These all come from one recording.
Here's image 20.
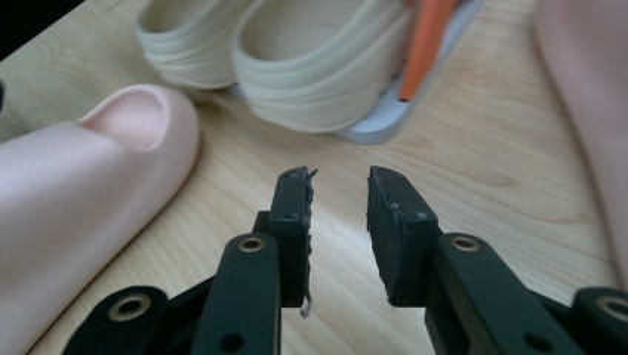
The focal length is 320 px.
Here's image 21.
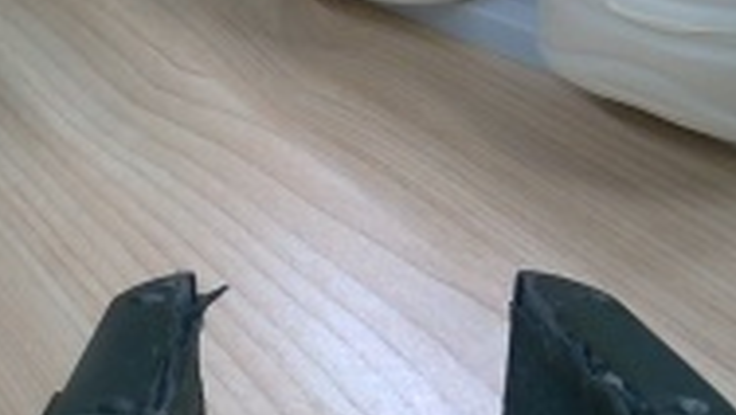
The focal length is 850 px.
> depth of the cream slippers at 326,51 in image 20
Roughly 155 mm.
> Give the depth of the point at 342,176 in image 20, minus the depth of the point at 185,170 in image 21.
-52 mm.
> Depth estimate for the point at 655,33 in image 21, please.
Roughly 179 mm.
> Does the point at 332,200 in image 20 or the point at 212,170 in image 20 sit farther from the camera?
The point at 212,170 in image 20.
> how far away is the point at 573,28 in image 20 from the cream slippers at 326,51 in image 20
Roughly 136 mm.
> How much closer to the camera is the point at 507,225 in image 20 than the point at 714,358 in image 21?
30 mm.
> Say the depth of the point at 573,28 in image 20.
Roughly 172 mm.
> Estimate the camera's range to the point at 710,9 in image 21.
Roughly 171 mm.
